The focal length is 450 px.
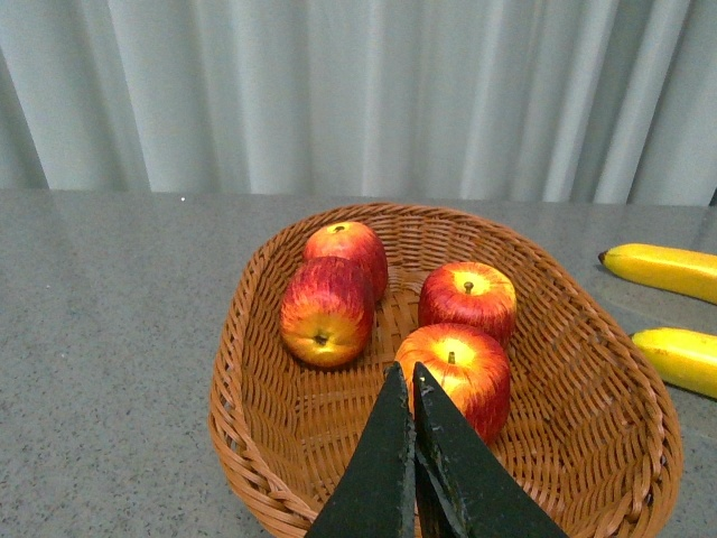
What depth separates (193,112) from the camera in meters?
0.608

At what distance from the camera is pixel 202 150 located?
0.638 metres

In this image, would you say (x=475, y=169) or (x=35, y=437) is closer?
(x=35, y=437)

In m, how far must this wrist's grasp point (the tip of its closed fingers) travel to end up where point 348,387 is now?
0.207

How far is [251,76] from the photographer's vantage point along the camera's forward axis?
1.839 feet

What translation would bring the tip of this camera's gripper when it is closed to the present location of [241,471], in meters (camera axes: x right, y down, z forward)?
(-0.057, 0.059, 0.081)

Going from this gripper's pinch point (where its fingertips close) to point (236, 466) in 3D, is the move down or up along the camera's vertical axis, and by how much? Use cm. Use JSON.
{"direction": "down", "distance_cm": 5.8}

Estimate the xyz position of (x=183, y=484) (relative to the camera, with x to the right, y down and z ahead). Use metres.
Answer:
(-0.099, 0.118, 0.250)

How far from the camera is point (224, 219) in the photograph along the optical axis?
561 mm

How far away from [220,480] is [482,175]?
0.517 metres

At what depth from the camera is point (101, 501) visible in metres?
0.241

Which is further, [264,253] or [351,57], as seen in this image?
[351,57]

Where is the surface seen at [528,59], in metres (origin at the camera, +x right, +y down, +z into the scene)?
(0.216, -0.274, 0.565)

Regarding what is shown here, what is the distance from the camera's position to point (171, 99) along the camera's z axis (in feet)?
1.922

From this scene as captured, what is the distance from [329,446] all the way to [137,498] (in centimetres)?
10.9

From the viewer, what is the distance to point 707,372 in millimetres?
301

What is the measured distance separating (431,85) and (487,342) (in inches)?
17.59

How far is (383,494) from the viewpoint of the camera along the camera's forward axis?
0.062 meters

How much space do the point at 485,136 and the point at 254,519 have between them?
528mm

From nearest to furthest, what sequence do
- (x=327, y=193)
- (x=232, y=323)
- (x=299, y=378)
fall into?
(x=232, y=323), (x=299, y=378), (x=327, y=193)

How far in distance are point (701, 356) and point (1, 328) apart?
0.536 metres

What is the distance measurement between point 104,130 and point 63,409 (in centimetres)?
47.7

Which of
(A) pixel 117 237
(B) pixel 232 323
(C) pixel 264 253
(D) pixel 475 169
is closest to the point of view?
(B) pixel 232 323

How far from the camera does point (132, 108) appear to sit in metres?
0.590

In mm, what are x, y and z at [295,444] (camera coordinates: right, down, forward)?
(-36, 97, 255)

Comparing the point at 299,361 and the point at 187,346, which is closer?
the point at 299,361

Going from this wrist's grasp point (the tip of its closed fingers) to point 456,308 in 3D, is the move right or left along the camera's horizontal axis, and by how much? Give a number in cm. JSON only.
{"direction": "right", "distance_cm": 5.4}
